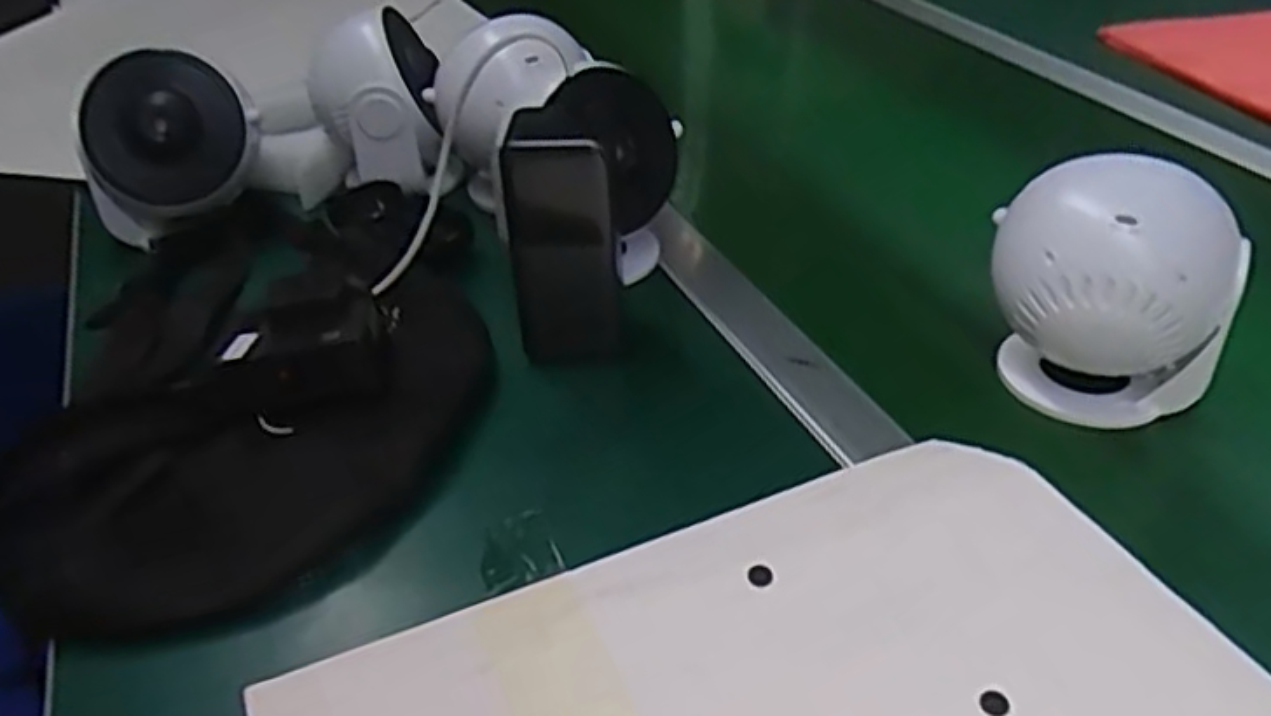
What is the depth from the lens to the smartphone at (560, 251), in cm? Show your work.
Edge pixels: (548, 140), (577, 361)
Actual size across the view ≈ 11.5 cm
Size in the image = sqrt((577 - 548)^2 + (361 - 140)^2) = 223 px
Focal length ≈ 1010 px
Depth = focal length * actual size / size in the image = 1010 * 11.5 / 223 = 52.1 cm
